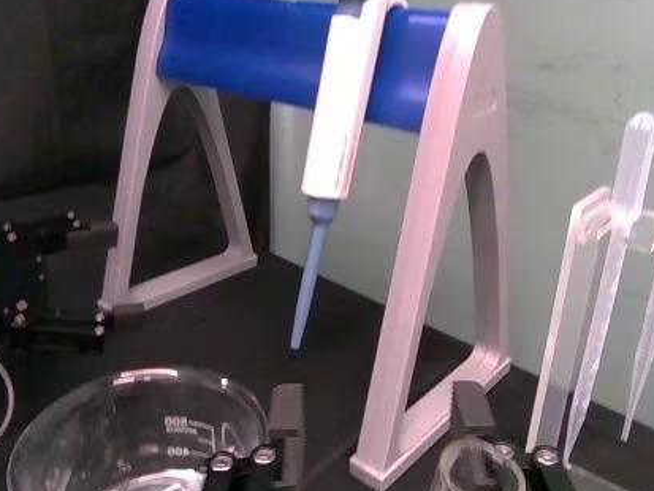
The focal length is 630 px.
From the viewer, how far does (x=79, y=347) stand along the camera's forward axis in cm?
36.9

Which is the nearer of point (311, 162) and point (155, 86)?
point (311, 162)

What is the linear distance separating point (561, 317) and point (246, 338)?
293 mm

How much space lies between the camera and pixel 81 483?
274 mm

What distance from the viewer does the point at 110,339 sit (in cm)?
52.8

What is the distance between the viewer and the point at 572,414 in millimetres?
349

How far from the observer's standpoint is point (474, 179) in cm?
38.8

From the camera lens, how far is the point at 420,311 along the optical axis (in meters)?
0.359

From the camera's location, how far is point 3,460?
396mm

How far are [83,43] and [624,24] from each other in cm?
64.7

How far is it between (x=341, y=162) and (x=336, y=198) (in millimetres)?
22

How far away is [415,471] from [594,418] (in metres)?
0.136

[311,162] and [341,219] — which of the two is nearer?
[311,162]

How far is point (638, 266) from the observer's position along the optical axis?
72.0 centimetres

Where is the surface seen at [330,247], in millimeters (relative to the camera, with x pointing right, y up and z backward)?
(5, -3, -1066)

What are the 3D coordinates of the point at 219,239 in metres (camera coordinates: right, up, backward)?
(-0.123, 0.007, -0.714)

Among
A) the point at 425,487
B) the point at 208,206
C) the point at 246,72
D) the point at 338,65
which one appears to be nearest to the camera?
the point at 338,65

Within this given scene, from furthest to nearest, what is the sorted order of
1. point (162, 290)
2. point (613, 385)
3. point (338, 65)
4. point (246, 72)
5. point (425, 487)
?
point (613, 385), point (162, 290), point (246, 72), point (425, 487), point (338, 65)

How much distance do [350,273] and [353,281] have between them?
0.047 ft

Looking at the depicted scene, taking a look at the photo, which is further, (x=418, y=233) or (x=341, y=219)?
(x=341, y=219)

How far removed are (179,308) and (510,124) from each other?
1.507ft

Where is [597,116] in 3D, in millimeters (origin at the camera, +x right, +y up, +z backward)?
(306, 146, -692)

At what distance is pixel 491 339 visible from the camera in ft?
1.563
